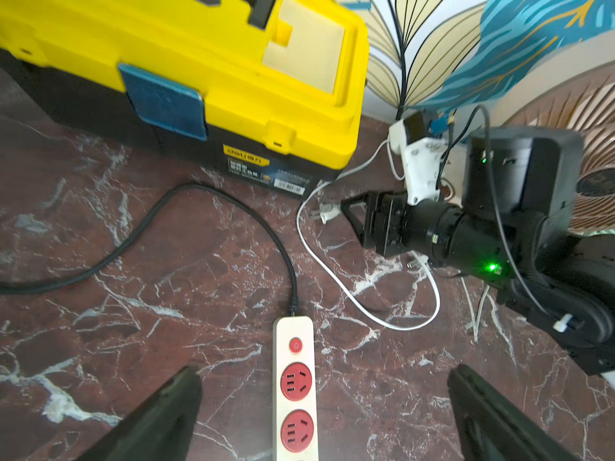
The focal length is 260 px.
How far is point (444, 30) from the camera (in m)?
0.394
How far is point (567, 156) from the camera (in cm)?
17.2
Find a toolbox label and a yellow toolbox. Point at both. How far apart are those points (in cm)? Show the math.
Toolbox label: pixel (248, 158), depth ≈ 31.1 cm
Yellow toolbox: pixel (195, 60), depth ≈ 20.5 cm
Gap across the image ≈ 4.7 cm
Depth gap = 31.1 - 20.5 = 10.6 cm
Distance = sqrt(gap across the image^2 + depth gap^2) = sqrt(4.7^2 + 10.6^2) = 11.6 cm
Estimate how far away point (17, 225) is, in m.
0.278
